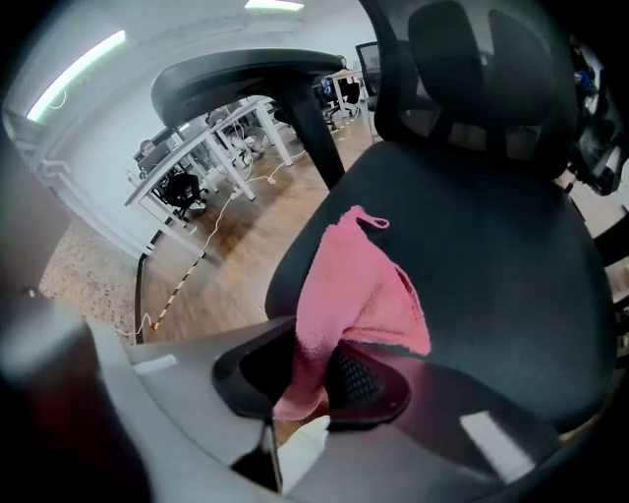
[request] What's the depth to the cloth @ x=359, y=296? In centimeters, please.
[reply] about 8.7 centimeters
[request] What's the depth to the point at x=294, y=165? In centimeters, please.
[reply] about 140.6 centimeters
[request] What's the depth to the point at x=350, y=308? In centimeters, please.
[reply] about 8.3 centimeters
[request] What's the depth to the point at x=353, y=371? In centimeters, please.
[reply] about 6.2 centimeters
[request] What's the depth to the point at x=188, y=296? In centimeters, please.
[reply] about 91.3 centimeters
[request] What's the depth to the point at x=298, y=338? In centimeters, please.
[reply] about 8.2 centimeters
